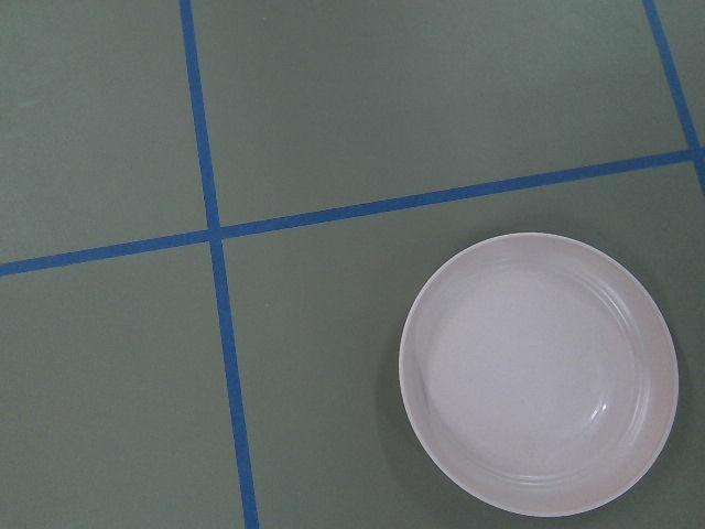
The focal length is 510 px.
Prompt: What's the z-distance of pixel (310,290) from the camera? [mm]
Response: 406

Prompt: What's the length of the vector from pixel (400,277) to pixel (692,333)? [mm]
Response: 230

Prompt: Range to pixel (65,269)? [mm]
Response: 412

Prompt: Give me the depth of pixel (692,333). [mm]
Response: 395

Prompt: Give me the range from the camera to pixel (104,364). [mm]
Response: 399

Prompt: How far is it from pixel (68,189) over to pixel (65,269)? [mm]
Response: 68

Prompt: Need depth of pixel (400,277) from the camera. [mm]
Response: 407

